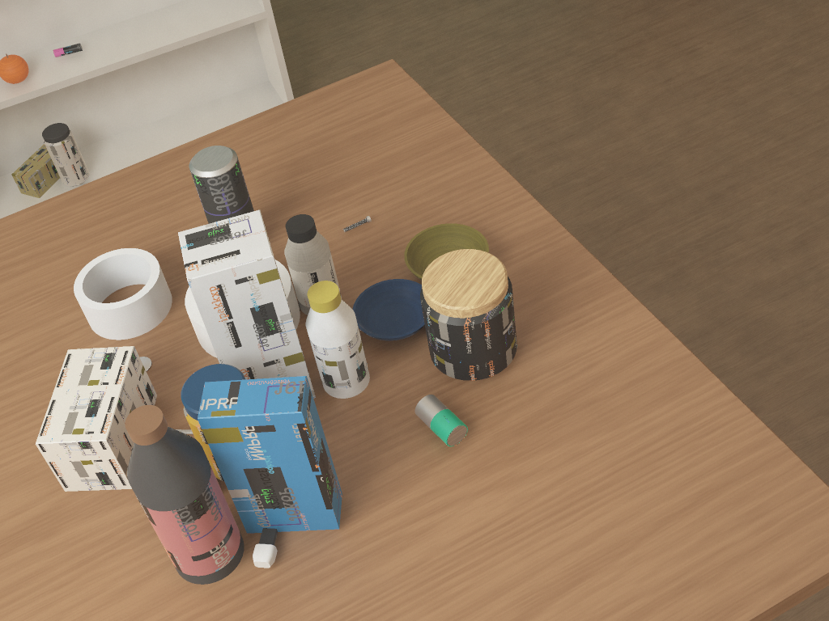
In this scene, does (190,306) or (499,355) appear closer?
(499,355)

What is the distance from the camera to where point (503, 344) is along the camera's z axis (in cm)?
106.4

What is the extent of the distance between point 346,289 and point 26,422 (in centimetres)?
36.3

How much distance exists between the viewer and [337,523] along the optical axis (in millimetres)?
982

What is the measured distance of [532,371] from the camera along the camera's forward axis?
42.89 inches

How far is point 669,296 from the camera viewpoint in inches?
88.86

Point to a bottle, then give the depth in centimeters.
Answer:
(336,342), 103.6 centimeters

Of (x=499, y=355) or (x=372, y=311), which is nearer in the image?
(x=499, y=355)

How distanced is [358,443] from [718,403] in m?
0.345

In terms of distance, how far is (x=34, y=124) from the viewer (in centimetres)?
275.7

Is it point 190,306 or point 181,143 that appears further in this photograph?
point 181,143

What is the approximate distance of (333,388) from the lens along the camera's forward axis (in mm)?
1088

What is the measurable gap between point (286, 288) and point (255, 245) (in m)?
0.180

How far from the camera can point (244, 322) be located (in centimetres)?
100.2

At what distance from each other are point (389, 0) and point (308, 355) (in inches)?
89.49

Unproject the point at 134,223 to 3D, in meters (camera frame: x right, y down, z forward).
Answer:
(-0.340, -0.106, 1.328)

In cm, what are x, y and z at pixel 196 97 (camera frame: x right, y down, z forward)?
(-58.0, -56.7, 290.1)

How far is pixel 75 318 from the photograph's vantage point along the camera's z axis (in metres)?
1.225
